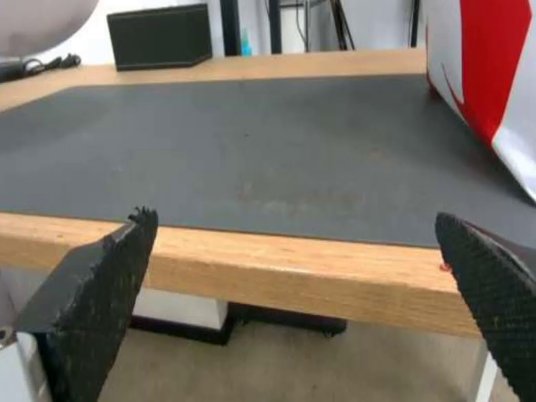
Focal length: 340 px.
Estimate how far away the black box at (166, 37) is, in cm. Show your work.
True size ≈ 22.5 cm
Edges: (112, 44), (209, 33)
Apparent size = √((209 - 112)² + (44 - 33)²) = 98 px
Depth = focal length × true size / apparent size = 340 × 22.5 / 98 = 78.1 cm
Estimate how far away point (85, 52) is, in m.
0.943
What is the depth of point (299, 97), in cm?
49.2
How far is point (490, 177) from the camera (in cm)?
26.2
